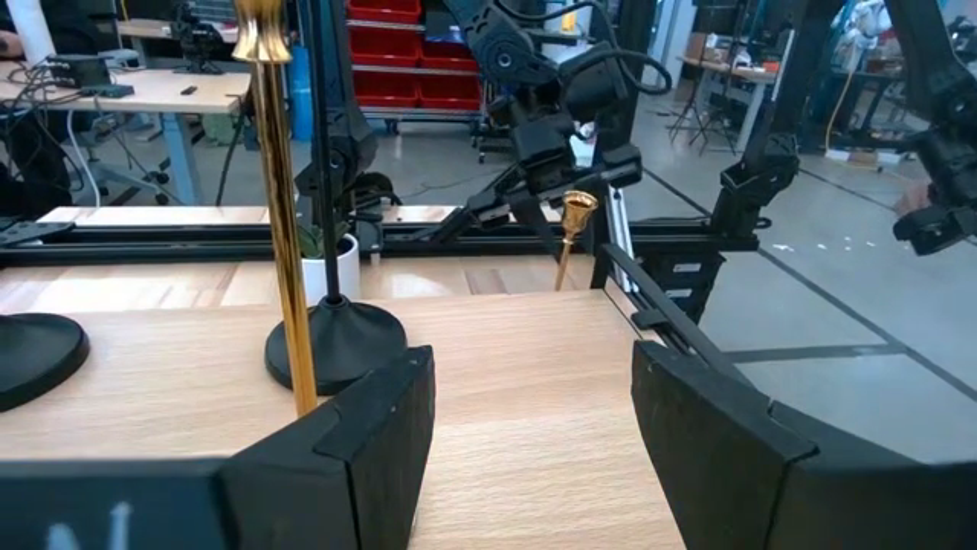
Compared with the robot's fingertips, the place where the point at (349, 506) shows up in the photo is lower.
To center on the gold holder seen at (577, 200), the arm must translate right.
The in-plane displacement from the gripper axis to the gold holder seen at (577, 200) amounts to 0.074 metres right and 0.040 metres down.
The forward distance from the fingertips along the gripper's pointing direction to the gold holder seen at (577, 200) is 0.396 metres.
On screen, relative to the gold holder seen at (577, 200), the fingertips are lower.
